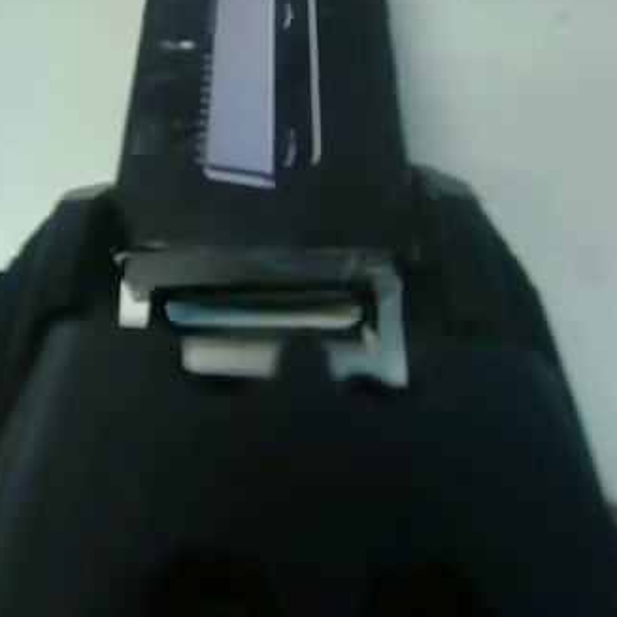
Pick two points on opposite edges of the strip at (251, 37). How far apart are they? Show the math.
Physical size ≈ 1.4 cm
Edges: (212, 36), (274, 39)
Size in the image = √((274 − 212)² + (39 − 36)²) = 62 px
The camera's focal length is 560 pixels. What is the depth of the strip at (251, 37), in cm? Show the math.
Distance = focal length × physical size ÷ size in the image = 560 × 1.4 ÷ 62 = 12.6 cm
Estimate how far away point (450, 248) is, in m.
0.084
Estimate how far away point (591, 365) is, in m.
0.134
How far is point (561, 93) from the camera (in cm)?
15.9
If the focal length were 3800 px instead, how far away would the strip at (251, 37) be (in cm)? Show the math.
Distance = focal length × physical size ÷ size in the image = 3800 × 1.4 ÷ 62 = 85.8 cm
